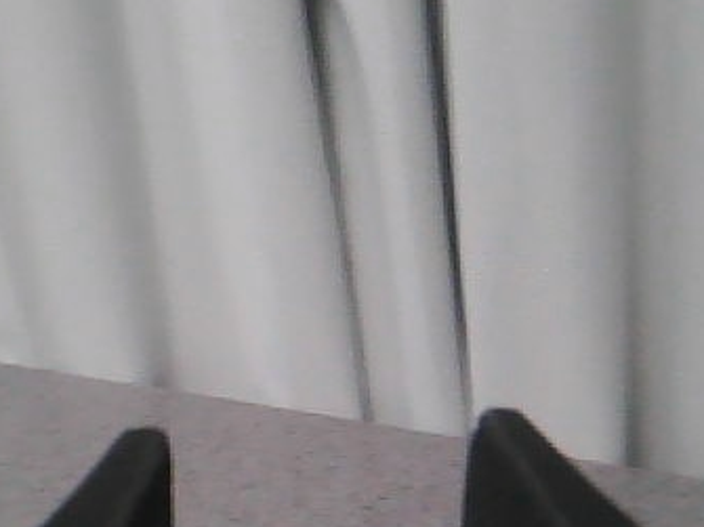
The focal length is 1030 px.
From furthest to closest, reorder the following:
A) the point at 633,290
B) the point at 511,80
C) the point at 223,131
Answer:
the point at 223,131 → the point at 633,290 → the point at 511,80

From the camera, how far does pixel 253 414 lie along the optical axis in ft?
2.355

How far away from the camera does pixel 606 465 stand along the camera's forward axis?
622mm

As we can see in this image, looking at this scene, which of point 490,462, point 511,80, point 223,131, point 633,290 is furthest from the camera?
point 223,131

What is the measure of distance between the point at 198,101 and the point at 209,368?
8.04 inches

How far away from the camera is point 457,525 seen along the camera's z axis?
583 mm

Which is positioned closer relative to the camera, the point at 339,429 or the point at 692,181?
the point at 692,181

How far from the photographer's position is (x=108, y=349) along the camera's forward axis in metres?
0.777

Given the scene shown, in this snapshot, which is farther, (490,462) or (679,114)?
(679,114)

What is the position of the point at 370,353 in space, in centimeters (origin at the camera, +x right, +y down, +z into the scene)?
(1.2, 6.0, 68.8)

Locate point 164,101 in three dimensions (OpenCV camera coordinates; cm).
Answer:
(-12.9, -11.1, 69.9)

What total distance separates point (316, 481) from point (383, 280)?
13.2 centimetres

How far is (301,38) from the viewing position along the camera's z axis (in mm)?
624

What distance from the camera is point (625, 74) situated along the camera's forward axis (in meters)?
0.560

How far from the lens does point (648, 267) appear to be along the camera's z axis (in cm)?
60.0

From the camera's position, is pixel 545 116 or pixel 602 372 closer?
pixel 545 116

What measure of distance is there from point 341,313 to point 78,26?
0.864 ft

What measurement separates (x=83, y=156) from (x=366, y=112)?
0.222 metres

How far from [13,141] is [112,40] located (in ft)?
0.344

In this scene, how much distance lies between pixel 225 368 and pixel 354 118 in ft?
0.738

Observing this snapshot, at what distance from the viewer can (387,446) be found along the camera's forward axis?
0.664 meters

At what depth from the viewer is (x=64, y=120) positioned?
0.710 m

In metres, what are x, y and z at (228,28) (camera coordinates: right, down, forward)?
(-0.076, -0.145, 0.623)
